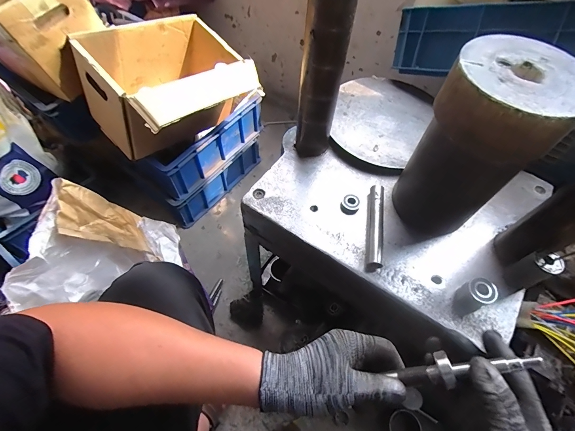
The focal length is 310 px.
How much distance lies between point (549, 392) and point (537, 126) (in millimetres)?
434

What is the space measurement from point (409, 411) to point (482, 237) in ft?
1.354

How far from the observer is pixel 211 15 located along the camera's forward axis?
1153 millimetres

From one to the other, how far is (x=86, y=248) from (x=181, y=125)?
1.258 feet

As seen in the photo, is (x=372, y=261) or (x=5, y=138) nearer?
(x=372, y=261)

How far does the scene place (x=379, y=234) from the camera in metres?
0.488

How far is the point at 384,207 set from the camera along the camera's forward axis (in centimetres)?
54.2

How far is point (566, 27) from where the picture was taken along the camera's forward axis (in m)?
0.499

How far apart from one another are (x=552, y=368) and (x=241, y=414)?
63.9 centimetres

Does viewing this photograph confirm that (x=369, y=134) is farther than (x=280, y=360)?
Yes

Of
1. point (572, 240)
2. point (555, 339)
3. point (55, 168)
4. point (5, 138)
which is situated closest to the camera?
point (572, 240)

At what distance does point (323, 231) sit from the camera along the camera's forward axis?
0.515 m

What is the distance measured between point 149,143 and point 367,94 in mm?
506

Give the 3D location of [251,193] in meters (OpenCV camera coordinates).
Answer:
(-0.065, -0.039, 0.548)

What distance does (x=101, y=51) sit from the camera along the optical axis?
65.8 centimetres

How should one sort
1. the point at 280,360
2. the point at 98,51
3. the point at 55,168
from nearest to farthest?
the point at 280,360
the point at 98,51
the point at 55,168

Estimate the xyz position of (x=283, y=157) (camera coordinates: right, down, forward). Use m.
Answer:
(-0.008, -0.112, 0.590)

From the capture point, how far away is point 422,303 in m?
0.458

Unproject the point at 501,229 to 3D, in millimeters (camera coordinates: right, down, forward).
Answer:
(364, 24, 522)

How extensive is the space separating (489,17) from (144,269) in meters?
0.726

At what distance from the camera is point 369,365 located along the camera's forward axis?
0.326 metres

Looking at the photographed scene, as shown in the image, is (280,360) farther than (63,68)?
No

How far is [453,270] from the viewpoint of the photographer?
489 millimetres
